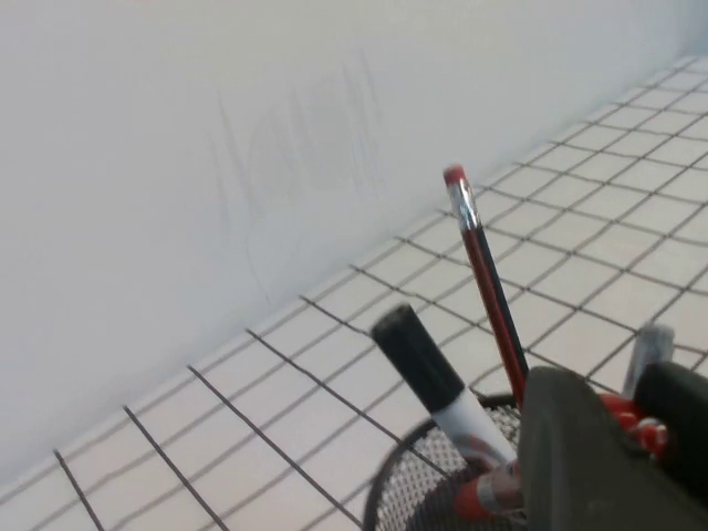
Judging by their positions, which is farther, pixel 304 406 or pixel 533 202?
pixel 533 202

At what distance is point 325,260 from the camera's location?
0.540 meters

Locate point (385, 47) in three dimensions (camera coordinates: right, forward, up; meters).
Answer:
(0.022, 0.505, 0.168)

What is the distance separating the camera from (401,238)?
56.6 centimetres

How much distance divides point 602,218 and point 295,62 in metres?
0.257

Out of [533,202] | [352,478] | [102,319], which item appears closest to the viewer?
[352,478]

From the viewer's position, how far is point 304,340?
0.486m

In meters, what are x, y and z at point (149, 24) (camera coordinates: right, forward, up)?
(-0.125, 0.412, 0.150)

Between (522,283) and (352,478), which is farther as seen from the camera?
(522,283)

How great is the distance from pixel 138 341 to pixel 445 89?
0.309 meters

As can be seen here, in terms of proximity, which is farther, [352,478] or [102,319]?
[102,319]

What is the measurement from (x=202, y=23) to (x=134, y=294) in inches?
7.23

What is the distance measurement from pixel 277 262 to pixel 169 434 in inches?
5.83

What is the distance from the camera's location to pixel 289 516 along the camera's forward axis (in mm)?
357

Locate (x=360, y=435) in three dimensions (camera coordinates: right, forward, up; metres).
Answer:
(0.002, 0.384, -0.093)

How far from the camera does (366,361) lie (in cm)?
44.6

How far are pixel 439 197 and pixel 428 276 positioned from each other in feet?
0.340

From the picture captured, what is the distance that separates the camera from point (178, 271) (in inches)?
18.63

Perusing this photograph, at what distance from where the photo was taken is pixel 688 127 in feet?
1.991

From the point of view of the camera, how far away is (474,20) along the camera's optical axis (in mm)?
542

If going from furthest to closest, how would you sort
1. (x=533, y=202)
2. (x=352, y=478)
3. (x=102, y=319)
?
(x=533, y=202) > (x=102, y=319) > (x=352, y=478)

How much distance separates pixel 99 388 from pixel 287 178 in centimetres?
19.8

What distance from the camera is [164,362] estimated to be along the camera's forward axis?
486 millimetres
